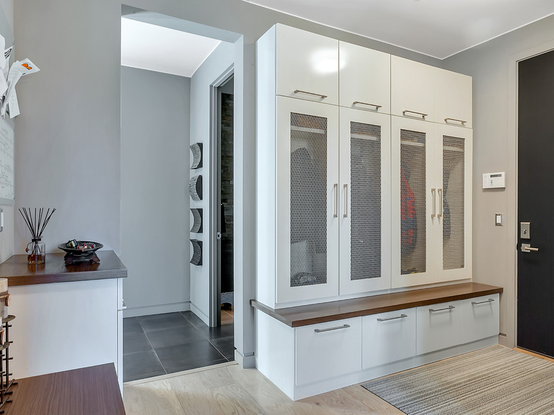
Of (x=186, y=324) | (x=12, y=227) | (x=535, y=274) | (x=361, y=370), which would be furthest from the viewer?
(x=186, y=324)

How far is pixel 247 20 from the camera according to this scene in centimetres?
275

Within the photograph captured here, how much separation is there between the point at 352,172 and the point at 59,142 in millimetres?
1839

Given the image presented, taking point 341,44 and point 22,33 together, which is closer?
point 22,33

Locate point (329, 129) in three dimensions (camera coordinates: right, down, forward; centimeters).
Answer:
(35, -52, 259)

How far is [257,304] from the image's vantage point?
2.63m

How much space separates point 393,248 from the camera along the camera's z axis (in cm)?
288

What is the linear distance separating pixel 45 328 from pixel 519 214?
3219mm

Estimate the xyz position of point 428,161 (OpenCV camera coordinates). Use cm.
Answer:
(119, -36, 307)

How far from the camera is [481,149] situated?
10.9ft

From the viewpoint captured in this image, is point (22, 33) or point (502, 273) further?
point (502, 273)

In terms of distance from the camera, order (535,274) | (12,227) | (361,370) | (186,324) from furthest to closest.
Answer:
(186,324) > (535,274) > (361,370) > (12,227)

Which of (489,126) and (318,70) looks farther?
(489,126)

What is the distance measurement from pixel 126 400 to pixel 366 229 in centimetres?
187

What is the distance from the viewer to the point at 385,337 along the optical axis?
256 centimetres

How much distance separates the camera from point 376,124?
2.81m

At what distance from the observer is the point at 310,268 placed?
2537 millimetres

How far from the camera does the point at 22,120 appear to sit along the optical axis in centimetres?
211

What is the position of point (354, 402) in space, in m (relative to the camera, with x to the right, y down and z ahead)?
(0.45, 1.13, 2.25)

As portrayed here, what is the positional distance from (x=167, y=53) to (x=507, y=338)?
12.6 feet

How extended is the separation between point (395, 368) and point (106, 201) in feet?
7.10

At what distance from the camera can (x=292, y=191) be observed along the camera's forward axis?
2480 mm

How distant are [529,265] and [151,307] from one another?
3.45m
